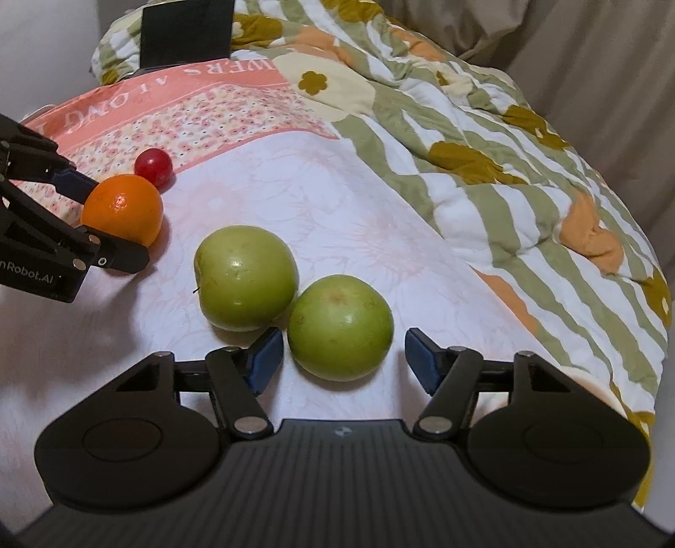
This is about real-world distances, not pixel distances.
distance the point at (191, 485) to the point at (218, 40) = 95.3 centimeters
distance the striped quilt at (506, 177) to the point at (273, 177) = 55.7 centimeters
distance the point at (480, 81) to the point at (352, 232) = 95.8 centimeters
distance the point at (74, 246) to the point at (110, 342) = 7.4 centimeters
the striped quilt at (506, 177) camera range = 59.7 centimeters
